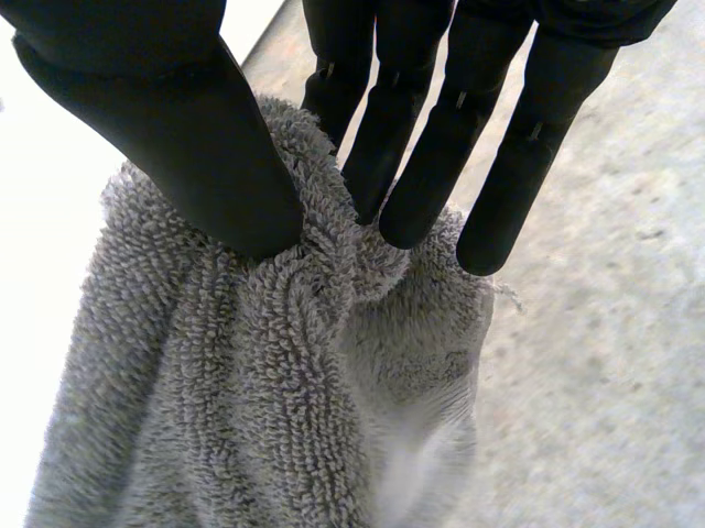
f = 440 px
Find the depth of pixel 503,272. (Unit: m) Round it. Approximately 0.57 m
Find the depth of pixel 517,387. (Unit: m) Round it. Approximately 0.52 m
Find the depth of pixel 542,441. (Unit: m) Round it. Approximately 0.50 m
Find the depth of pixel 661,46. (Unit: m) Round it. Approximately 0.58 m
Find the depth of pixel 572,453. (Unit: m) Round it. Approximately 0.49 m
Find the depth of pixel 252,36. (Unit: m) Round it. Approximately 0.89 m
